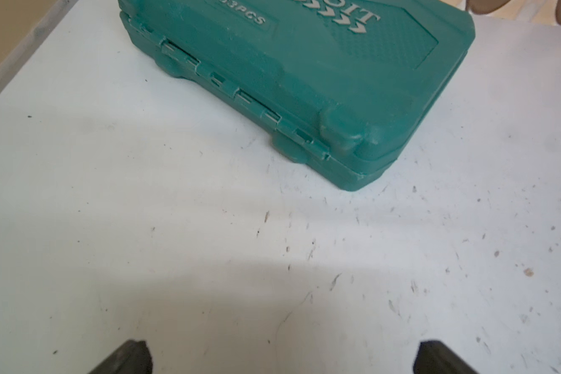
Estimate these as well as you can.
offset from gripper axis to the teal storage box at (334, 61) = right: 1.2 inches, up: 3.0 inches
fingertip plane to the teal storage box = 5.1 inches
